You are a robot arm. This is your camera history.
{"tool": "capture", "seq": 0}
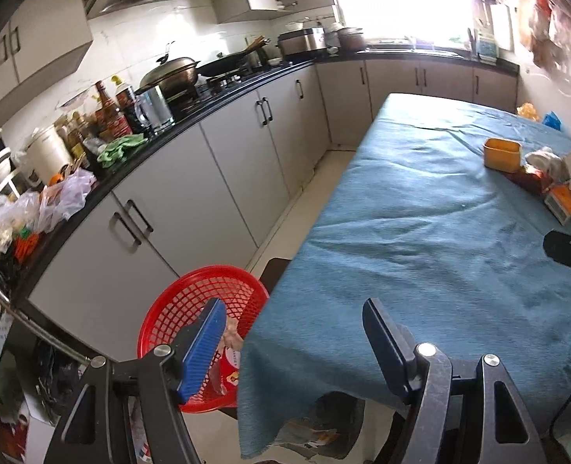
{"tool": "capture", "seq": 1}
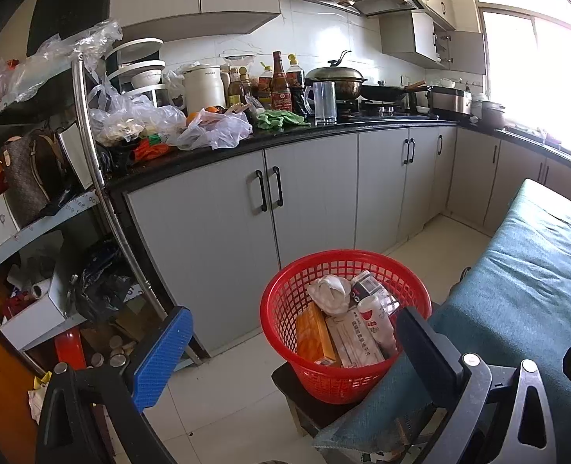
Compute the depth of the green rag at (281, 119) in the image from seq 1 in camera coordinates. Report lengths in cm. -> Looks like 72.0 cm.
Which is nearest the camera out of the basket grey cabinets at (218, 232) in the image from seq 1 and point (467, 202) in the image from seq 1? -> The basket grey cabinets at (218, 232) in the image from seq 1 is in front.
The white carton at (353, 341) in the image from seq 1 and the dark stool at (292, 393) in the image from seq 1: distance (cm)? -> I'd say 14.8 cm.
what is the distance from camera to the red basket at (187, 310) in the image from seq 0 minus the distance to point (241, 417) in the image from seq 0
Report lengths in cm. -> 17.7 cm, approximately.
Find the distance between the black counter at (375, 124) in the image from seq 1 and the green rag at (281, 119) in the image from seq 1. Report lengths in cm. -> ~38.8 cm
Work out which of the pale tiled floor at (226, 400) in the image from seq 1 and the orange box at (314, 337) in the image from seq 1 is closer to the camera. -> Pretty sure it's the orange box.
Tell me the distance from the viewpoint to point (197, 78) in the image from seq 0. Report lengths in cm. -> 90.1 cm from the camera.
